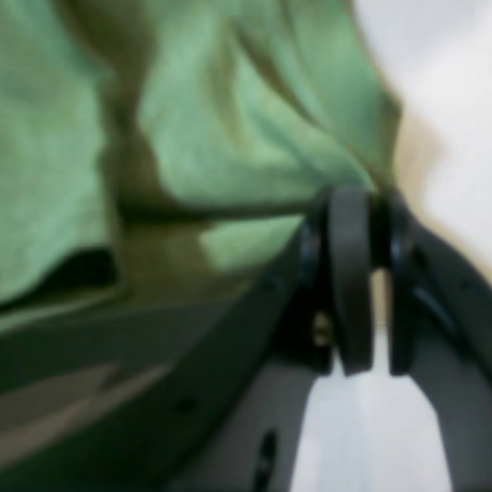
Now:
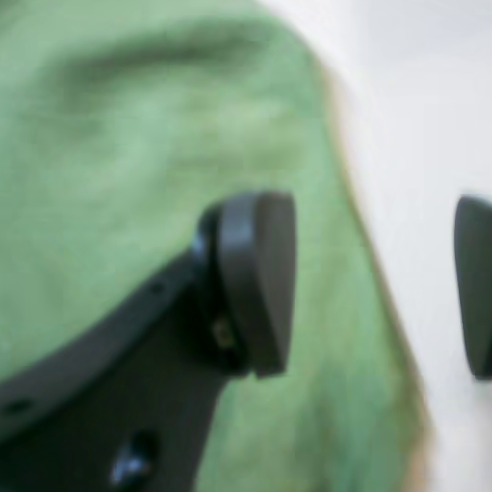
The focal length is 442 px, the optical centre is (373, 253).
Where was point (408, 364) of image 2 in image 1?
[362, 39]
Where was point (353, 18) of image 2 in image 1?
out of view
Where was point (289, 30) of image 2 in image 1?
out of view
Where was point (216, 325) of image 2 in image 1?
on the gripper
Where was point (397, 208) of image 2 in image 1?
out of view
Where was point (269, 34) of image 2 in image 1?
out of view
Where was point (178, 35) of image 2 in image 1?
out of view
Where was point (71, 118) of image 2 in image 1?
out of view
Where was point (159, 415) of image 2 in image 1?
on the gripper
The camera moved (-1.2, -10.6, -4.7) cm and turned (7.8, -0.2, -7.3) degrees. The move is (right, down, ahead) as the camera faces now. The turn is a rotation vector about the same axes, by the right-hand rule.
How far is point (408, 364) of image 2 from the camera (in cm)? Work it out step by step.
Same point in image 1: (362, 39)
Lens distortion: small
Corrected for the turn = (362, 39) rotated by (-7.8, 0.2, 7.3) degrees = (386, 109)
Disparity in y = 109 - 364 = -255 px
Pixels from centre = 109 - 253 = -144 px
Depth = (focal length · move down - pixels from centre · move ahead) / disparity = (442 · (-10.6) - (-144) · (-4.7)) / (-255) = (-4685.2 - 676.8) / (-255) = -5362 / (-255) = 21.0 cm
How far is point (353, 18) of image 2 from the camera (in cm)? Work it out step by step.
Same point in image 1: out of view, so can't triangulate
Estimated depth ≈ 23.1 cm
